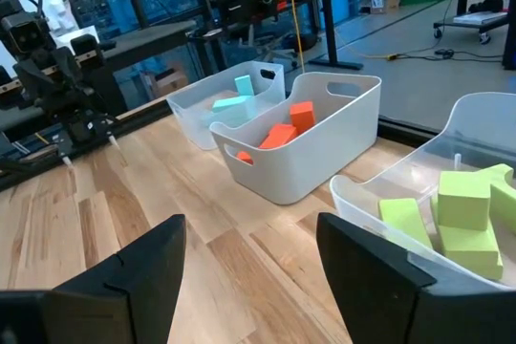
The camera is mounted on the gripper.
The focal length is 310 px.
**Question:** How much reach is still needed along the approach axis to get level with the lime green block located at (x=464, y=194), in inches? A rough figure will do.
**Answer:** 4 in

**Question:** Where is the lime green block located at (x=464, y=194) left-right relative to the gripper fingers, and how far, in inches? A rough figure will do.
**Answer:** right by 6 in

